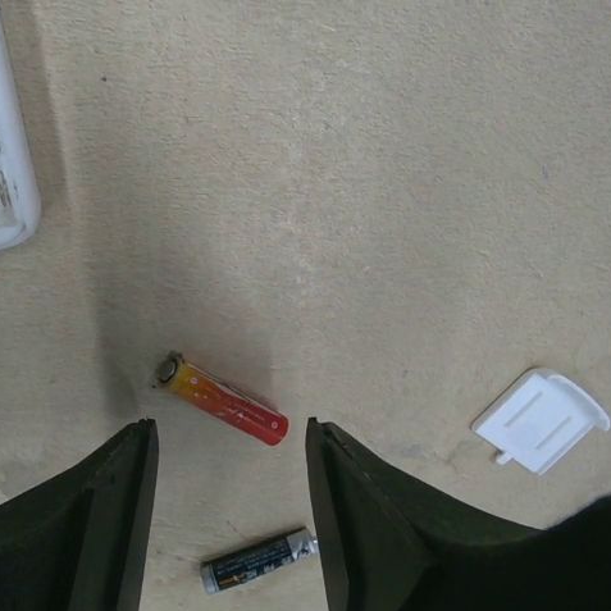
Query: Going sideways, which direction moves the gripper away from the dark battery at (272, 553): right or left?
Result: Left
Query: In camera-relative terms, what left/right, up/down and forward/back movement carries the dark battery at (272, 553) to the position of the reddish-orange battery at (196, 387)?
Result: Left: 0.023 m; up: 0.065 m; back: 0.046 m
